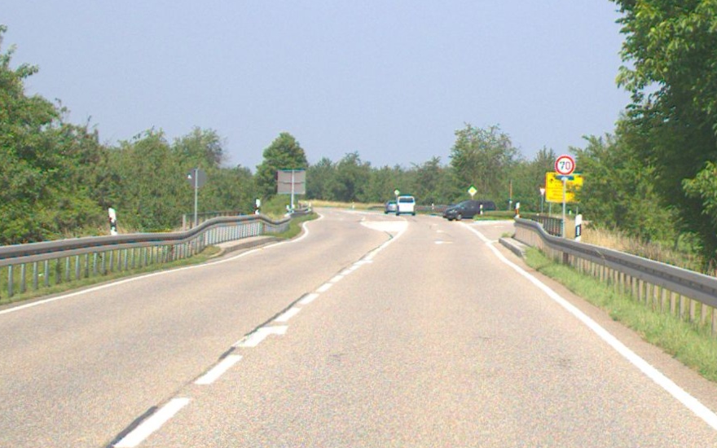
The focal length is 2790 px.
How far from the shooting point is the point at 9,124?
51.4m

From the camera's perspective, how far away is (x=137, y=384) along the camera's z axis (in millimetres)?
22233

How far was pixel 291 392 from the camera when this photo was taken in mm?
21466

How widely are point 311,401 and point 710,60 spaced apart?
34.6 metres

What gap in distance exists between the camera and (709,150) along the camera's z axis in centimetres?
5584

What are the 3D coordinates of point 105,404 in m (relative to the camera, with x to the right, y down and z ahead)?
(-1.83, 1.30, 20.25)

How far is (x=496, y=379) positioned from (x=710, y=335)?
222 inches

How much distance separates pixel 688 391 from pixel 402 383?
2382mm

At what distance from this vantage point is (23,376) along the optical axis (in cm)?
2313

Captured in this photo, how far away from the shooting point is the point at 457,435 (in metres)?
17.9

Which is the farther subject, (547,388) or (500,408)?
(547,388)

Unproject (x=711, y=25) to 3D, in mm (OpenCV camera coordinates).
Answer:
(6811, -3806, 53687)

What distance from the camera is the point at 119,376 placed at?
919 inches

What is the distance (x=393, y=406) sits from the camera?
2041cm

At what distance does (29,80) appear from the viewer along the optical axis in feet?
181

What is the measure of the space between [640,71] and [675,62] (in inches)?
29.8

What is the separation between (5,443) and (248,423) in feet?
6.93

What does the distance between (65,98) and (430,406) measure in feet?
143

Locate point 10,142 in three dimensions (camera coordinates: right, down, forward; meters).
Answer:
(-6.40, -1.49, 51.72)
